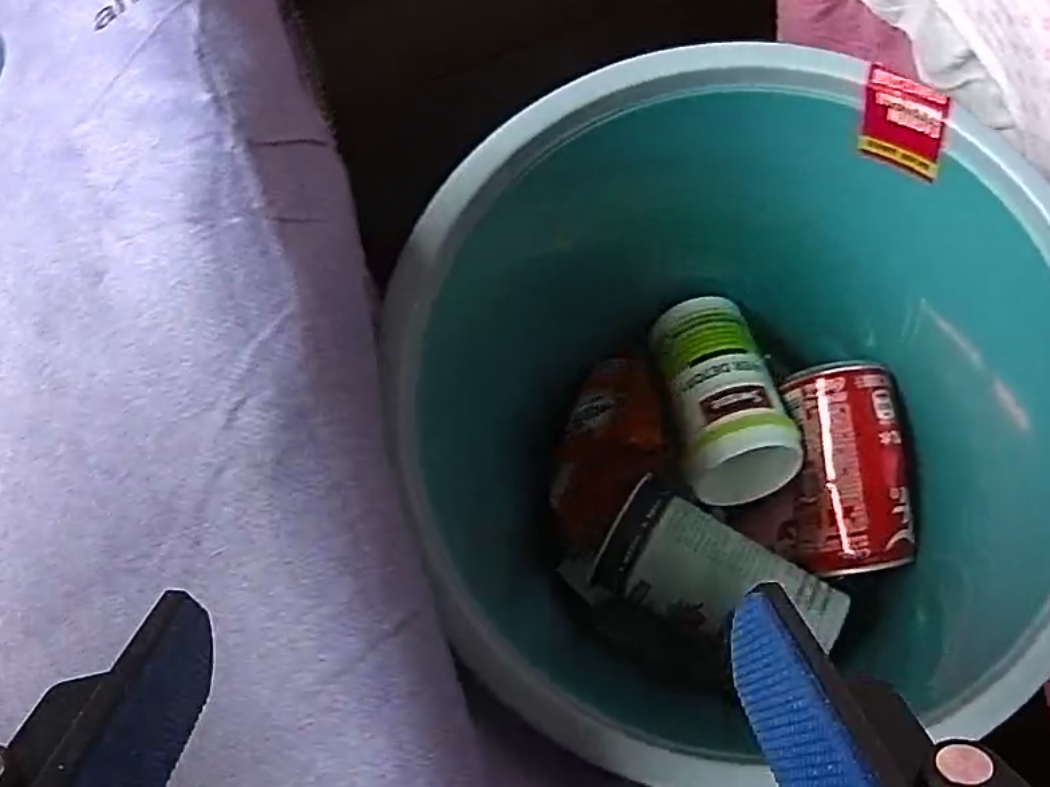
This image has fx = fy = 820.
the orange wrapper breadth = 4.2 cm
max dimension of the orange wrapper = 9.3 cm
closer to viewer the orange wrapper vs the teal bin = the teal bin
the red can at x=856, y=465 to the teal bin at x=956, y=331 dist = 7.8 cm
